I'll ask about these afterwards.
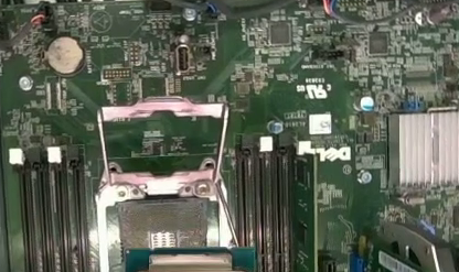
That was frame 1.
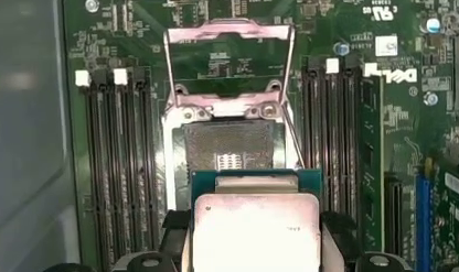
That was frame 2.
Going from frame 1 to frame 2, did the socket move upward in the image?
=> yes
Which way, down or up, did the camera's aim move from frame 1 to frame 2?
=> down
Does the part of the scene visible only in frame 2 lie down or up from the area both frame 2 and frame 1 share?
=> down
